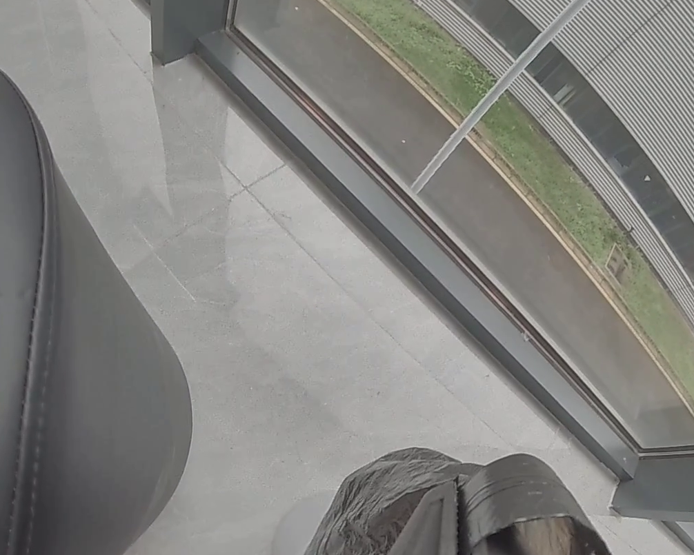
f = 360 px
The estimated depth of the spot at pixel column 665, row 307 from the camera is 0.417 m.
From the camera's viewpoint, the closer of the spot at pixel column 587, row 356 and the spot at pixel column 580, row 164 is the spot at pixel column 580, row 164.
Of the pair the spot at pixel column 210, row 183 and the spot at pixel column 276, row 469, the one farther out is the spot at pixel column 210, row 183.
